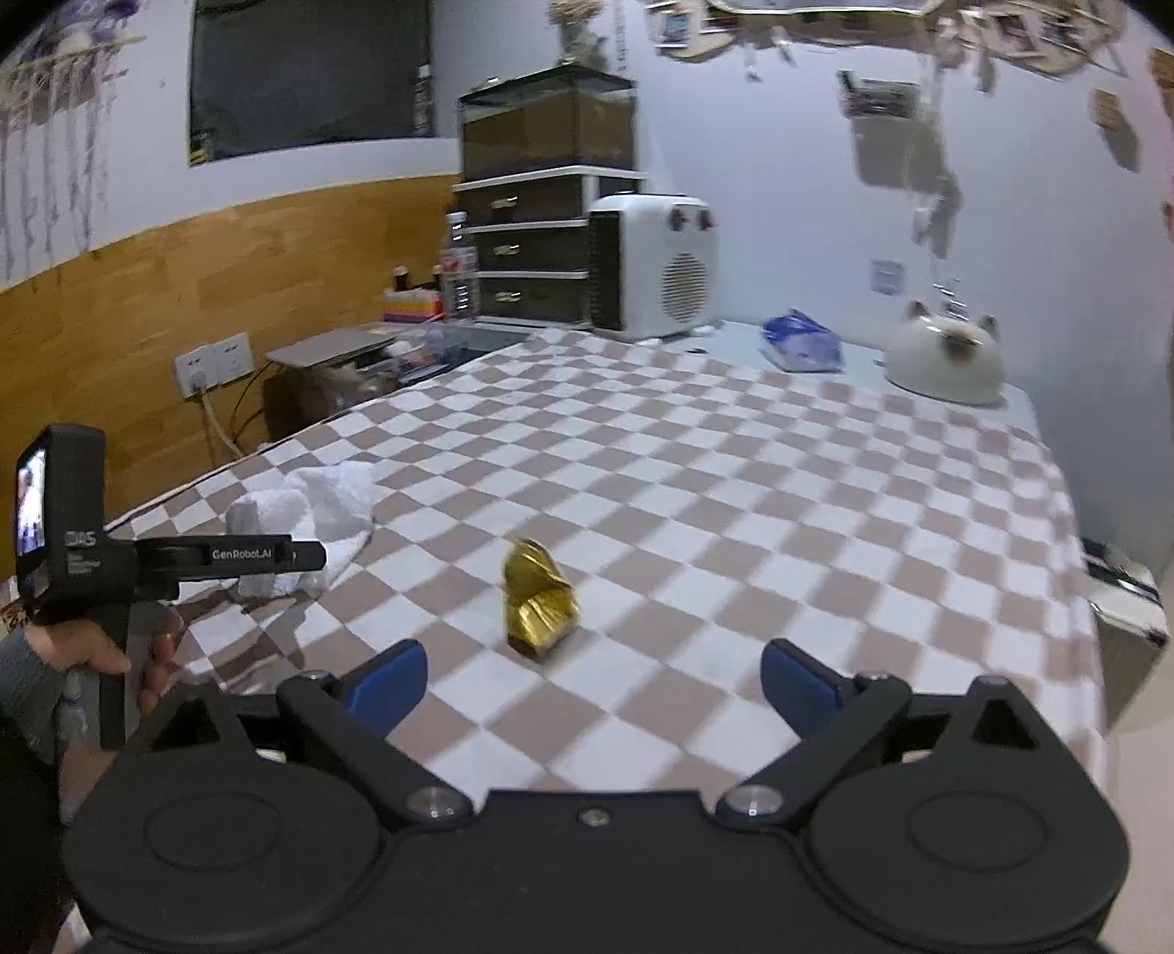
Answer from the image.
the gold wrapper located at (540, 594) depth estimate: 293 mm
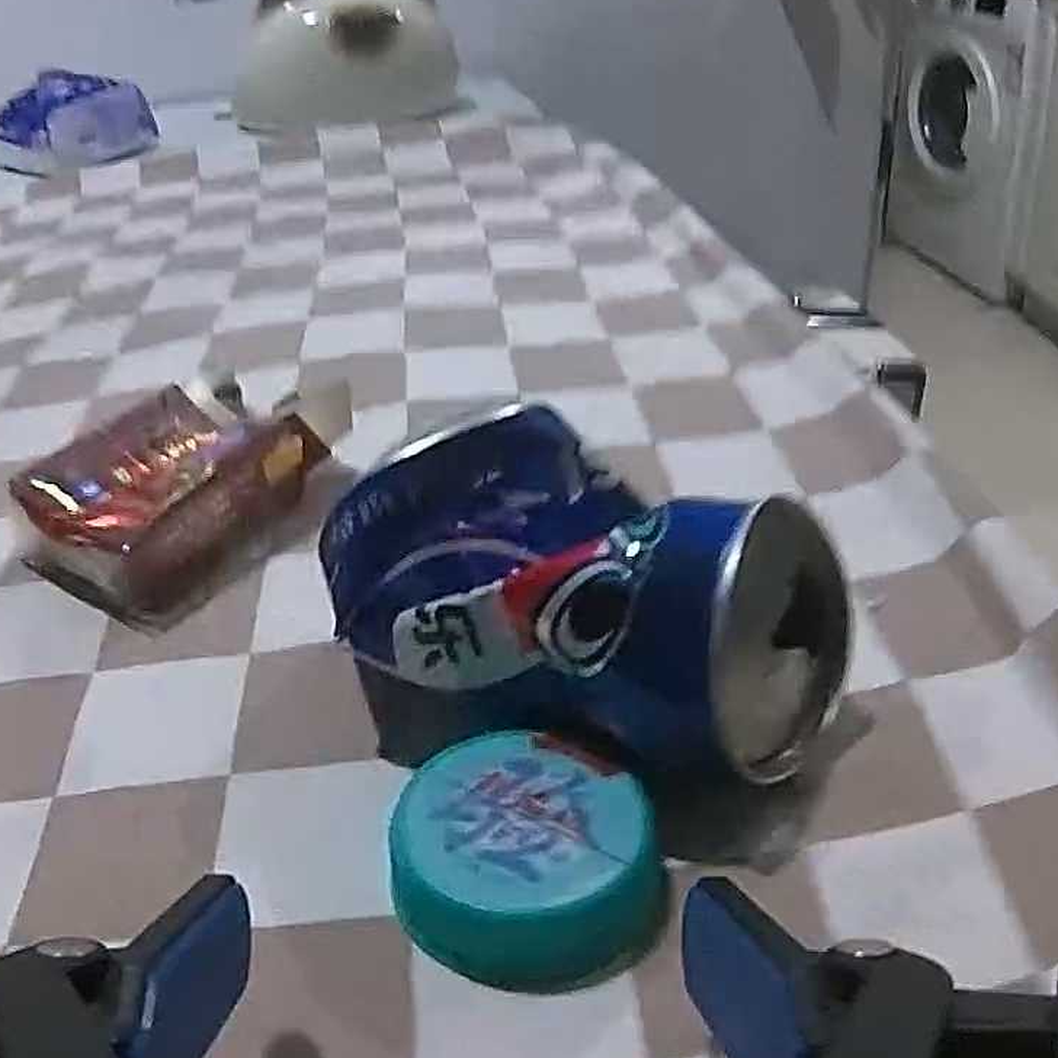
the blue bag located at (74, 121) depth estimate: 678 mm
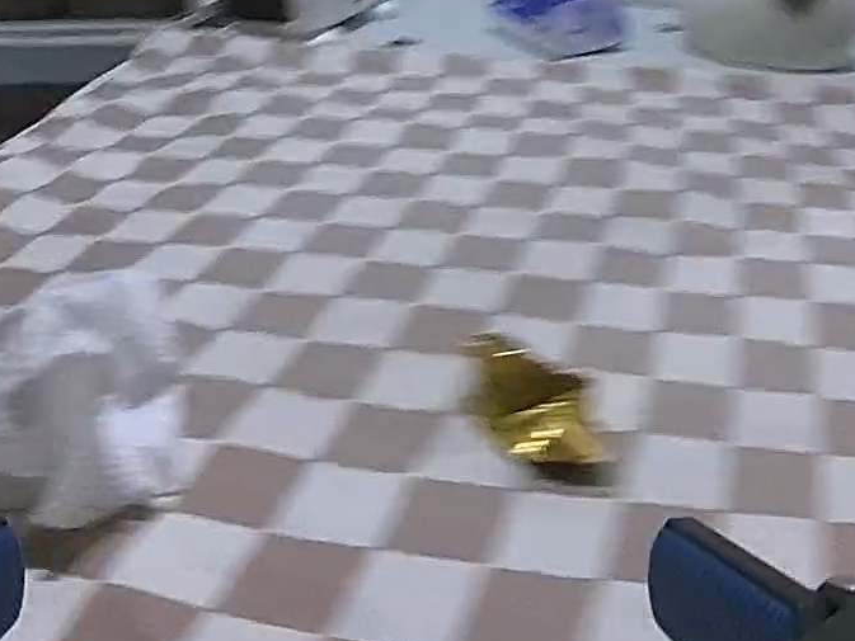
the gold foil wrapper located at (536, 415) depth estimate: 362 mm
